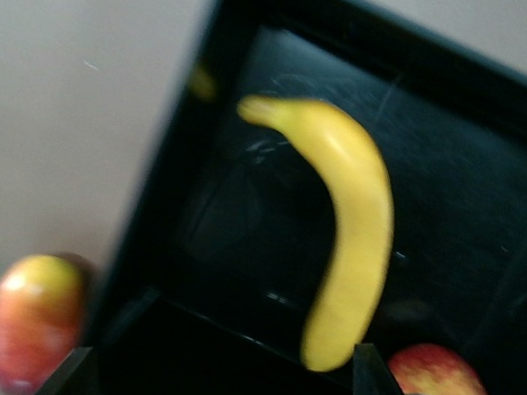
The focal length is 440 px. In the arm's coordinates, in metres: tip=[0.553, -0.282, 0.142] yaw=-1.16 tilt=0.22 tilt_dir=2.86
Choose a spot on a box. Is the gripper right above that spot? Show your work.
Box: pixel (497, 159)
Going straight down, the gripper lands at: (271, 226)
Error right in the picture: about 0.145 m
Error up in the picture: about 0.049 m
Picture right, in the arm's axes = (cos(yaw), sin(yaw)) = (cos(-1.16), sin(-1.16)) = (0.399, -0.917)
Picture up, in the arm's axes = (-sin(yaw), cos(yaw)) = (0.917, 0.399)
Move = error right * picture right + error up * picture up = 0.145 * (0.399, -0.917) + 0.049 * (0.917, 0.399) = (0.103, -0.113) m
Target = tip + move = (0.553, -0.282) + (0.103, -0.113) = (0.656, -0.395) m
Distance to move = sqrt(0.103^2 + (-0.113)^2) = 0.153 m
Lined up (within 0.02 m)? 0.153 >= 0.02, so no
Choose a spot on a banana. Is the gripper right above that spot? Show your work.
Banana: pixel (335, 144)
Going straight down, the gripper lands at: (271, 226)
Error right in the picture: about 0.042 m
Error up in the picture: about 0.064 m
Picture right, in the arm's axes = (cos(yaw), sin(yaw)) = (cos(-1.16), sin(-1.16)) = (0.399, -0.917)
Picture up, in the arm's axes = (-sin(yaw), cos(yaw)) = (0.917, 0.399)
Move = error right * picture right + error up * picture up = 0.042 * (0.399, -0.917) + 0.064 * (0.917, 0.399) = (0.075, -0.013) m
Target = tip + move = (0.553, -0.282) + (0.075, -0.013) = (0.628, -0.295) m
Distance to move = sqrt(0.075^2 + (-0.013)^2) = 0.076 m
Lined up (within 0.02 m)? 0.076 >= 0.02, so no
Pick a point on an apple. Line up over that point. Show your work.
Apple: pixel (425, 368)
Going straight down, the gripper lands at: (271, 226)
Error right in the picture: about 0.102 m
Error up in the picture: about -0.079 m
Picture right, in the arm's axes = (cos(yaw), sin(yaw)) = (cos(-1.16), sin(-1.16)) = (0.399, -0.917)
Picture up, in the arm's axes = (-sin(yaw), cos(yaw)) = (0.917, 0.399)
Move = error right * picture right + error up * picture up = 0.102 * (0.399, -0.917) + (-0.079) * (0.917, 0.399) = (-0.032, -0.125) m
Target = tip + move = (0.553, -0.282) + (-0.032, -0.125) = (0.521, -0.407) m
Distance to move = sqrt((-0.032)^2 + (-0.125)^2) = 0.129 m
Lined up before the move (within 0.02 m)? 0.129 >= 0.02, so no
